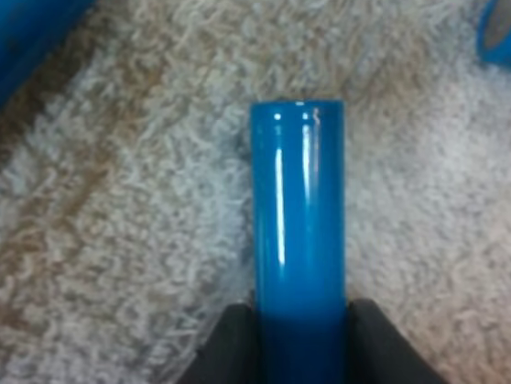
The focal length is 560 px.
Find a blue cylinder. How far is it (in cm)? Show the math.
Pixel: (297, 136)
Edge pixels: (255, 243), (344, 242)
Span in pixels = √((344 − 255)² + (243 − 242)²) = 89 px
Actual span ≈ 1.5 cm
Depth = focal length × actual span ÷ span in pixels = 560 × 1.5 ÷ 89 = 9.4 cm
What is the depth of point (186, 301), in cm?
11.6
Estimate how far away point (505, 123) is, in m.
0.122
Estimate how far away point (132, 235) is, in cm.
11.3
